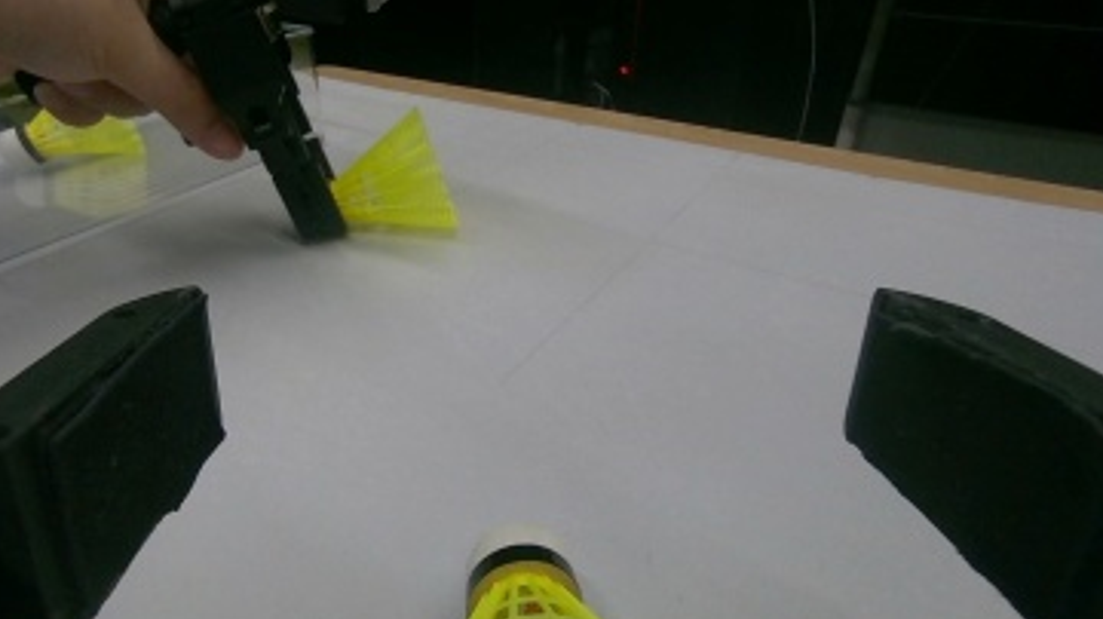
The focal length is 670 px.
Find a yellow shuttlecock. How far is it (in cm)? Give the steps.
Location: (390, 191)
Edge pixels: (340, 205), (441, 168)
Apparent size = √((441 - 340)² + (205 - 168)²) = 108 px
True size ≈ 5.5 cm
Depth = focal length × true size / apparent size = 670 × 5.5 / 108 = 34.1 cm
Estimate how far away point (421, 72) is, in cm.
153.3
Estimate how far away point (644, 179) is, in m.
0.402
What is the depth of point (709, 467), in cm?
20.7
